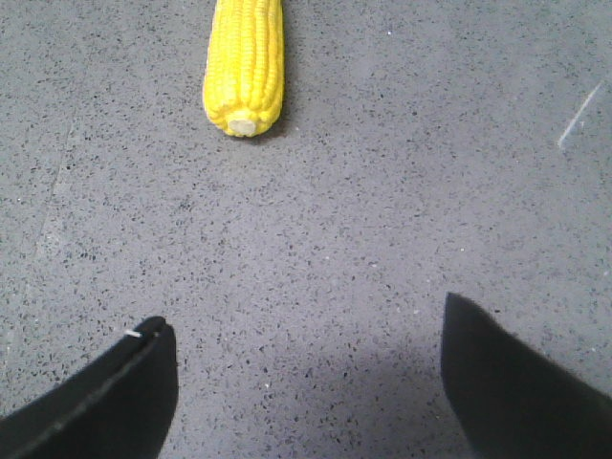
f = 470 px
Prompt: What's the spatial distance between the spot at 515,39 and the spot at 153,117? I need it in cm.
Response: approx. 28.1 cm

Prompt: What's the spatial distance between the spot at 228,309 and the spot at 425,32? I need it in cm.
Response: approx. 26.4 cm

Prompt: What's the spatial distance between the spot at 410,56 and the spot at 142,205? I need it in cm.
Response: approx. 22.4 cm

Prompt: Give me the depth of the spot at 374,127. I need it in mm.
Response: approx. 327 mm

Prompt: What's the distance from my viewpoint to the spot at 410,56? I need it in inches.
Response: approx. 14.2 in

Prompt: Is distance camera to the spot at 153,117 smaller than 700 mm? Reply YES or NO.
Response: YES

